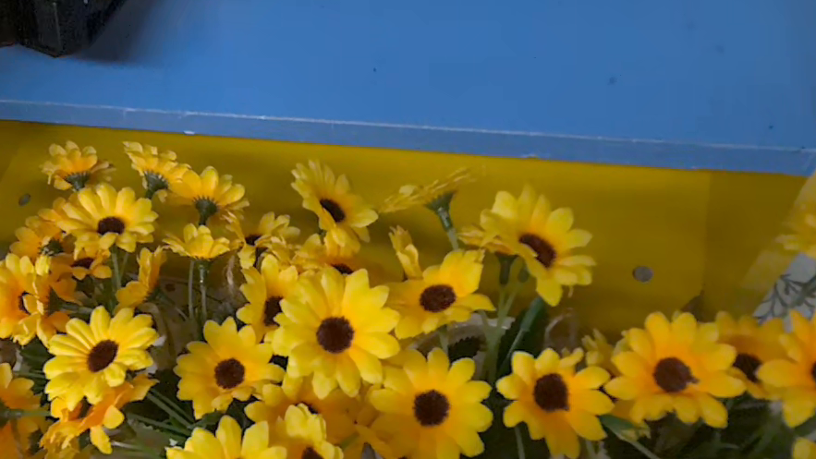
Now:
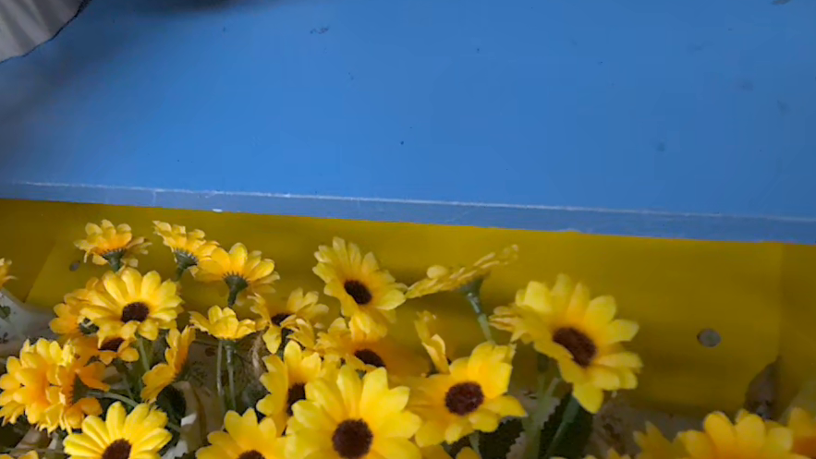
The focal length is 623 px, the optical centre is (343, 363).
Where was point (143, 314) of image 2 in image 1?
[120, 227]
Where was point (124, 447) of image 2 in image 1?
[110, 346]
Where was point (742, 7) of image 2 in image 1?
out of view
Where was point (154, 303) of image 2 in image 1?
[130, 218]
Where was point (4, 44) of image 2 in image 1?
out of view
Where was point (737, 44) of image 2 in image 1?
out of view
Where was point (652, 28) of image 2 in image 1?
out of view
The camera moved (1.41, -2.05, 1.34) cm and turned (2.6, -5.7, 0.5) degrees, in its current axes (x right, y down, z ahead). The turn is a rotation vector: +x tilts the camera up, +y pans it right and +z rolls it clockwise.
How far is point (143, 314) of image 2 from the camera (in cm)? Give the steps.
Match in image 1: (120, 227)
Lens distortion: small, but non-square pixels can throw off triangulation
Depth by eye ≈ 25.3 cm
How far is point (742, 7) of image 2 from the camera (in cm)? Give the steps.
Match in image 1: out of view, so can't triangulate
Depth by eye ≈ 22.7 cm
